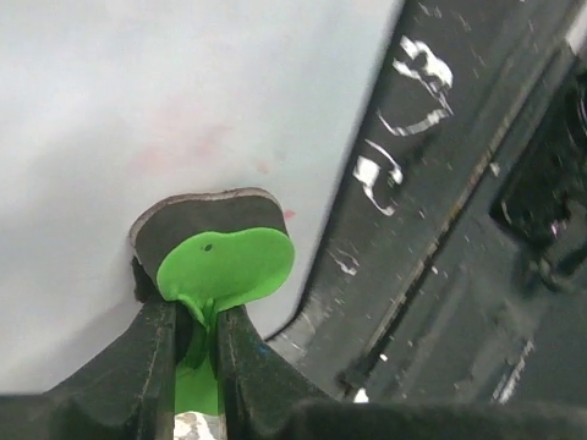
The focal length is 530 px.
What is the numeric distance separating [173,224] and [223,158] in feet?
0.06

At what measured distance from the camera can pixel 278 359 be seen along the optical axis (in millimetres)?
94

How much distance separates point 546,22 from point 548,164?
98mm

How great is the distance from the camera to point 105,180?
0.338 ft

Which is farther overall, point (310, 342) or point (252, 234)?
point (310, 342)

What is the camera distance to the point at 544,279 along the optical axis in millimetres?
299

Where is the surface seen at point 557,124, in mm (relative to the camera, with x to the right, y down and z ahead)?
(147, -54, 331)

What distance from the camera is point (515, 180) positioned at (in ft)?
1.02

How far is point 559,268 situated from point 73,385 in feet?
0.93

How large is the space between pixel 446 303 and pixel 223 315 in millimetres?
188

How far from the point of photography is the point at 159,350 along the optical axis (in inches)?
3.75

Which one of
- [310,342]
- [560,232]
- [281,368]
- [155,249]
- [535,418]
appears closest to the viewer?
[535,418]

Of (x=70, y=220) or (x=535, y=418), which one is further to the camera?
(x=70, y=220)

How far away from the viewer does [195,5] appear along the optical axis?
0.09 metres

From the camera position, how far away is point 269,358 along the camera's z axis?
95 mm

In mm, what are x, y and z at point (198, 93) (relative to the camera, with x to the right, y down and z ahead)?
(-19, -25, 102)

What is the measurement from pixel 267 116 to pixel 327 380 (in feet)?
0.54

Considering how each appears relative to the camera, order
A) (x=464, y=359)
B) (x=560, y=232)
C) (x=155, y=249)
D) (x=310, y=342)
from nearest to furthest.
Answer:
(x=155, y=249)
(x=310, y=342)
(x=464, y=359)
(x=560, y=232)

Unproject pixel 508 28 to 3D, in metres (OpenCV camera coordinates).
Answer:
(0.125, -0.114, 0.344)

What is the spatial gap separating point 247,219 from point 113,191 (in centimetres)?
3.1

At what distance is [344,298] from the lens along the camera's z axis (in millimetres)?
259

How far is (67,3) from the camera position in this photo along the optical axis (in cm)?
7.8

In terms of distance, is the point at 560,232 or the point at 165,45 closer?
the point at 165,45
